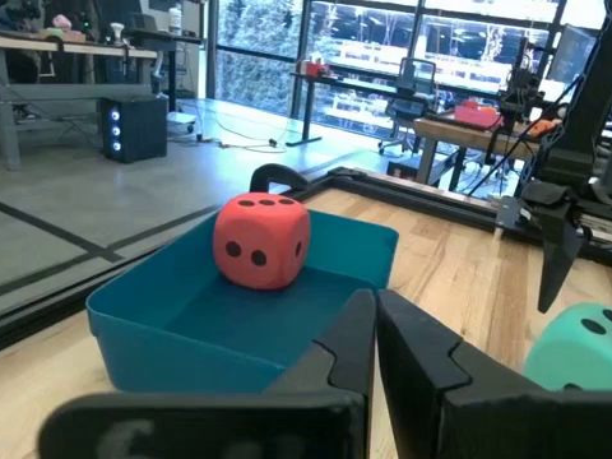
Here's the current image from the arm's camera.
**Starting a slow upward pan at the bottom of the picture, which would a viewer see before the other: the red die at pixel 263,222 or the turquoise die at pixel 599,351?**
the turquoise die

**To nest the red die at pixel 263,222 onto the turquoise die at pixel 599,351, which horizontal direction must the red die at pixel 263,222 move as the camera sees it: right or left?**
right

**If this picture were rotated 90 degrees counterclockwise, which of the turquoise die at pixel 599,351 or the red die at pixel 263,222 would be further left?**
the red die

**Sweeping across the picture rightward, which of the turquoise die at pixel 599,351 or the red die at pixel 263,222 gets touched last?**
the turquoise die

